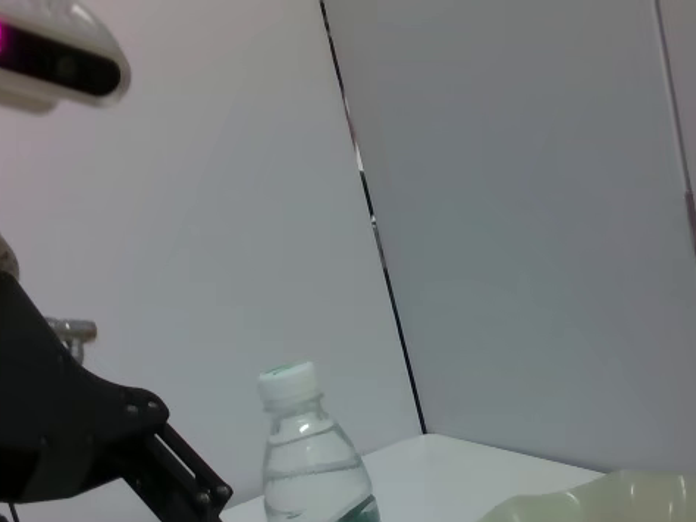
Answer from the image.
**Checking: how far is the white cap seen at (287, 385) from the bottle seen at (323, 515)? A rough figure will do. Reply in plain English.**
About 7 cm.

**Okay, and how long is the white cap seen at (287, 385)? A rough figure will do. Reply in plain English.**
About 3 cm.

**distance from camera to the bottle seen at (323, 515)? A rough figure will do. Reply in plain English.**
Roughly 47 cm from the viewpoint.

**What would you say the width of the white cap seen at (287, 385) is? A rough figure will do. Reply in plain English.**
It's about 2 cm across.

